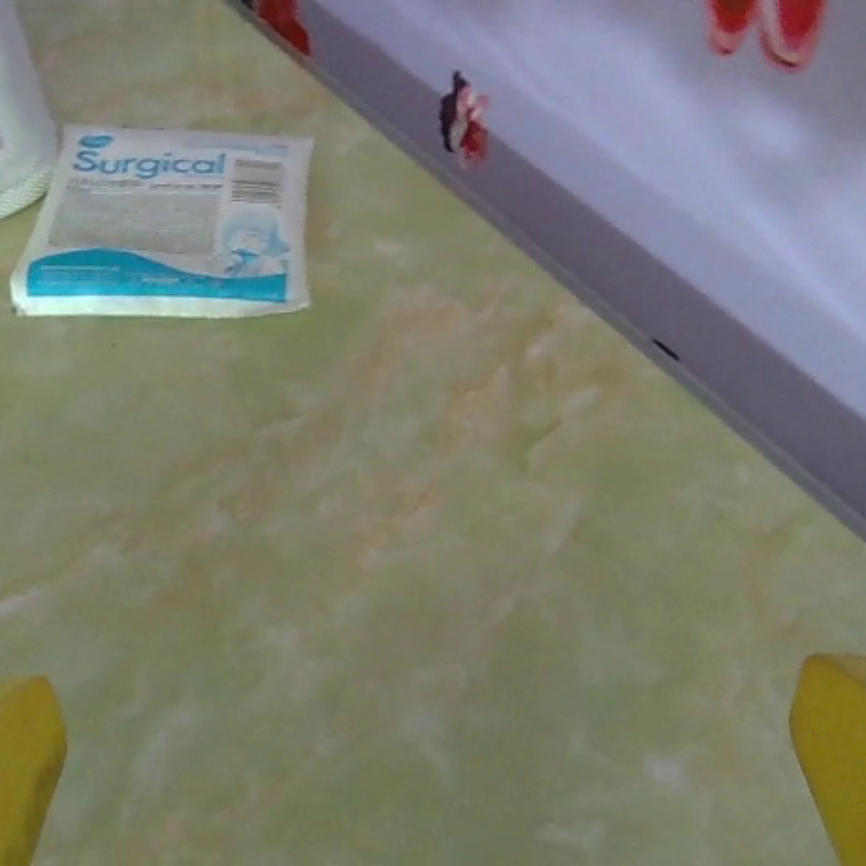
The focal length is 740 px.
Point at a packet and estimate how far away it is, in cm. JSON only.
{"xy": [164, 223], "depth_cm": 26.4}
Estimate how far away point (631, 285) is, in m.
0.327
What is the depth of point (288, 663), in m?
0.184
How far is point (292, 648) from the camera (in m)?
0.186
